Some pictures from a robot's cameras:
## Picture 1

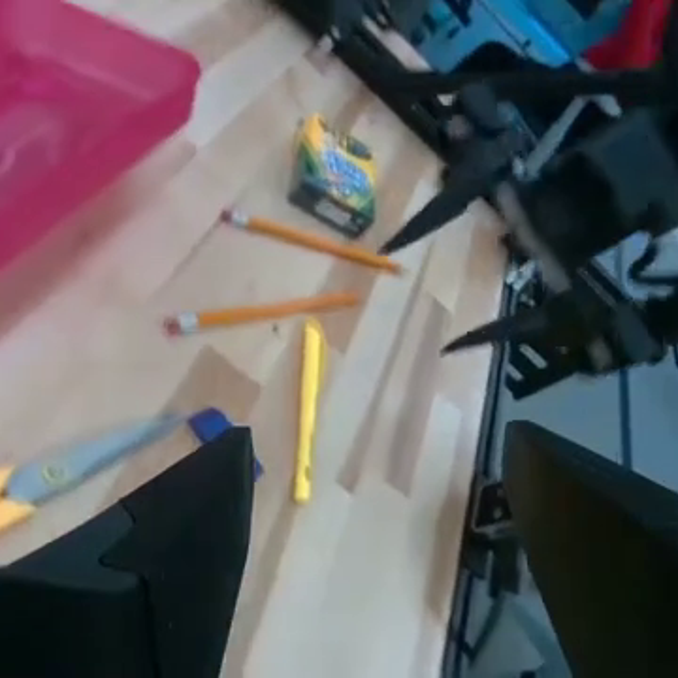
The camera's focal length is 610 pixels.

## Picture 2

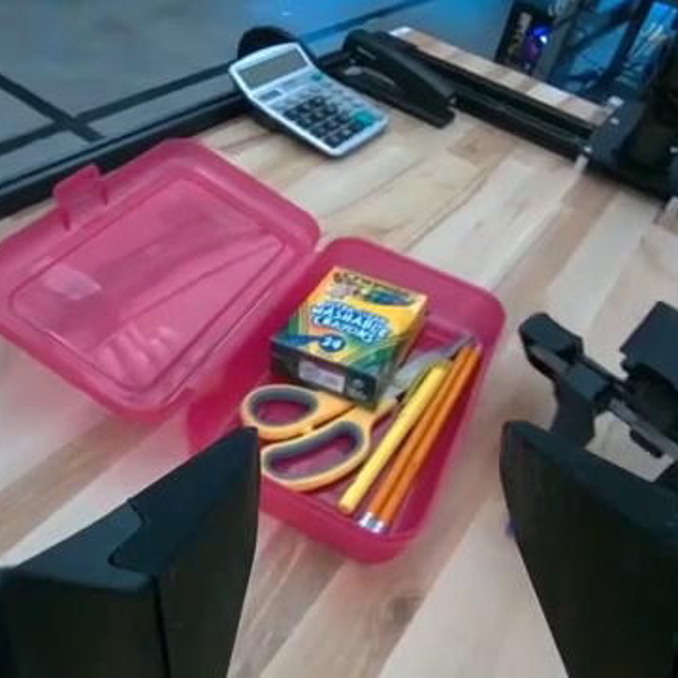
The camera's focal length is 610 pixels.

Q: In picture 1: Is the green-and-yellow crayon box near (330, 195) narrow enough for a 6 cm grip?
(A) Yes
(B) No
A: B
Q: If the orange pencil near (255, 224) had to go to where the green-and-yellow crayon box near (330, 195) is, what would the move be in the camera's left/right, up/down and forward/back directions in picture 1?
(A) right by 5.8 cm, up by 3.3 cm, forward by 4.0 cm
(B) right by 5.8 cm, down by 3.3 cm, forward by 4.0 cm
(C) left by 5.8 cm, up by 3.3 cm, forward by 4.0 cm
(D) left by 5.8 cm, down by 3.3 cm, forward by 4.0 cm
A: A
